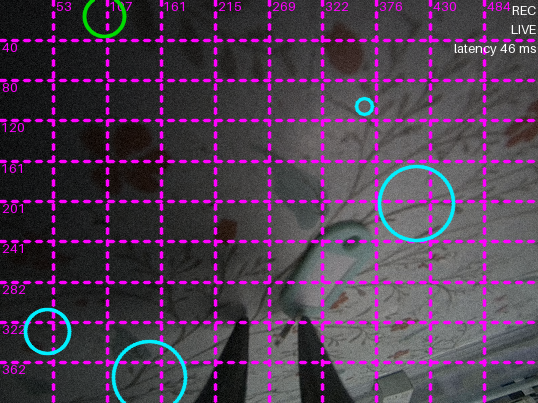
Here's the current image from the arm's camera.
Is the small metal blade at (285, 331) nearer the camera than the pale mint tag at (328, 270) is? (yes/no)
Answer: No
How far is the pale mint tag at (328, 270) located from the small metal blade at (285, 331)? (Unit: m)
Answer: Looks like 0.045 meters.
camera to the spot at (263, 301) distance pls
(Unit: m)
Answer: Roughly 0.092 meters from the viewpoint.
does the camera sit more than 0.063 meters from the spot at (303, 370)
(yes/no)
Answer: Yes
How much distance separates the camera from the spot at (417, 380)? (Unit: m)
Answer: 0.252 meters, roughly.
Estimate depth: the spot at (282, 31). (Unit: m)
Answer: The camera is 0.039 meters from the spot at (282, 31).
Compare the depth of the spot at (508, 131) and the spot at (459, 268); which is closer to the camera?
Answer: The spot at (508, 131), by the look of it.
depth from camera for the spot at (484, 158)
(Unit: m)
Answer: It's 0.067 meters away.
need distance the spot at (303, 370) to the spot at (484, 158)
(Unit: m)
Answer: It comes to 0.088 meters.
